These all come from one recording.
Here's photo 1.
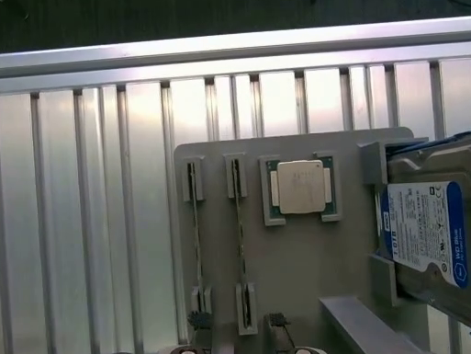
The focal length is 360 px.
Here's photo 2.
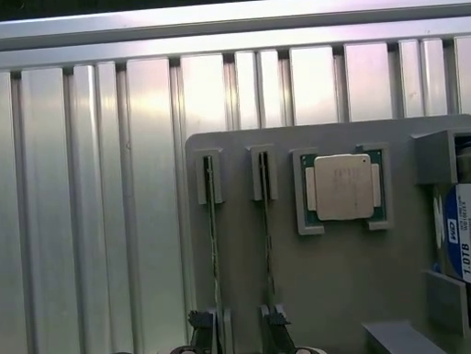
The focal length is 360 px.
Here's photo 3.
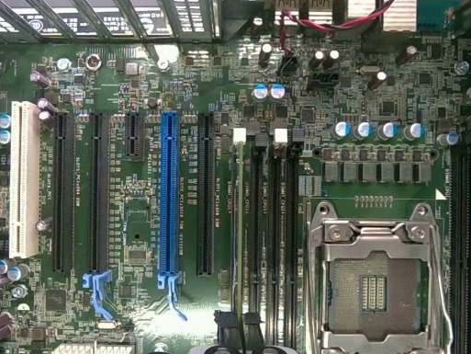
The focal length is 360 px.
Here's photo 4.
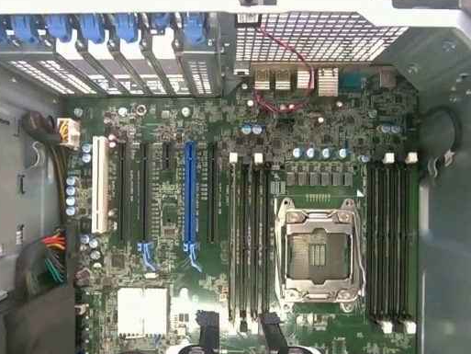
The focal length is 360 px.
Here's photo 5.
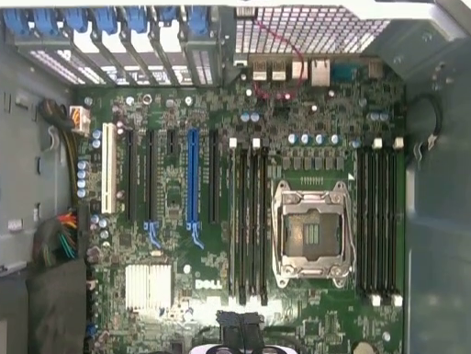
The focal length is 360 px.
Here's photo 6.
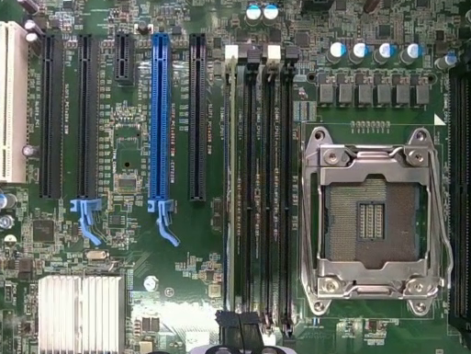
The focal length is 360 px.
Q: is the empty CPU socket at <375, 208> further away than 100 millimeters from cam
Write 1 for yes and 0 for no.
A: 1
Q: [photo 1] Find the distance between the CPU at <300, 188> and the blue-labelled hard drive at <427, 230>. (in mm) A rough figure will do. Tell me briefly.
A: Just about 100 millimeters.
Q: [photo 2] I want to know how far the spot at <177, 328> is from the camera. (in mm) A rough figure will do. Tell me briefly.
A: Estimated at 256 millimeters.
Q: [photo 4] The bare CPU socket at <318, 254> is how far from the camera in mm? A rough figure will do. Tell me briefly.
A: About 327 millimeters.
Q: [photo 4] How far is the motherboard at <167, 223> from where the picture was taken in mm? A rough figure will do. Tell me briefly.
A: Maybe 329 millimeters.
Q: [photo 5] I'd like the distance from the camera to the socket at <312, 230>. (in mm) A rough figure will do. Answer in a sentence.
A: It's 353 millimeters away.
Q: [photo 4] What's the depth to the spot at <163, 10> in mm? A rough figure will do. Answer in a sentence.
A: It's about 184 millimeters away.
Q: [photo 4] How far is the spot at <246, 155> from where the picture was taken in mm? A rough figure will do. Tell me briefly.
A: Depth: 330 millimeters.
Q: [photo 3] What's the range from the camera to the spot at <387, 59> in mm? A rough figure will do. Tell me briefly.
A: Roughly 213 millimeters from the viewpoint.
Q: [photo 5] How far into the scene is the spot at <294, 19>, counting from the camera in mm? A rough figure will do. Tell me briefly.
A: Close to 261 millimeters.
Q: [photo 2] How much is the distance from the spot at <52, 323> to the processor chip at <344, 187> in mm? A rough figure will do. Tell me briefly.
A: About 229 millimeters, straight-line.
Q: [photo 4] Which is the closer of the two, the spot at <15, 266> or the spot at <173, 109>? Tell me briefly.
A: the spot at <15, 266>
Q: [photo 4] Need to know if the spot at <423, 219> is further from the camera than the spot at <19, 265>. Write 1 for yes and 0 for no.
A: 1
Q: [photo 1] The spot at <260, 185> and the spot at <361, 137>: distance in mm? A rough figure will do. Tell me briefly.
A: About 97 millimeters.
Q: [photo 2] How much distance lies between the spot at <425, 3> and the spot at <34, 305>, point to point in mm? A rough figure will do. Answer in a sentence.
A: The distance is about 362 millimeters.
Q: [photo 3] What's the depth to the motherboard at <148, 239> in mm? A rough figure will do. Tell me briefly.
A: About 205 millimeters from the camera.
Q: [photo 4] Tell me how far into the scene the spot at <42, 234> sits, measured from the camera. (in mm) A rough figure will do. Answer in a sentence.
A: It's 298 millimeters away.
